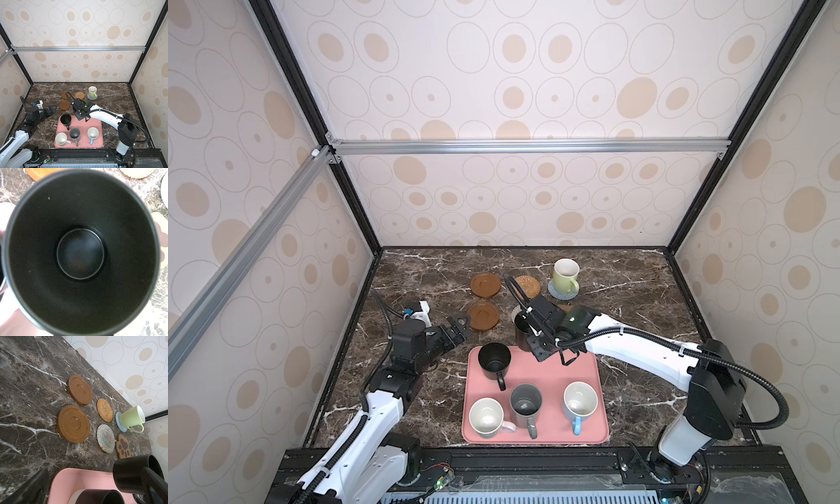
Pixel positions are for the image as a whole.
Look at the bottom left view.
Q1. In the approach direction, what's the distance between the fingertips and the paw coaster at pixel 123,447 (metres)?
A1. About 0.273 metres.

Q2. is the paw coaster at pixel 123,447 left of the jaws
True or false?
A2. False.

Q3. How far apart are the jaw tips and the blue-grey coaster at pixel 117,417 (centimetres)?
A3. About 40.7 centimetres.

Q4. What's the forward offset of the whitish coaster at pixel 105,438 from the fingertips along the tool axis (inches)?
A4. About 9.2 inches.

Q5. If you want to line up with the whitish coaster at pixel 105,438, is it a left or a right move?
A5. Right.

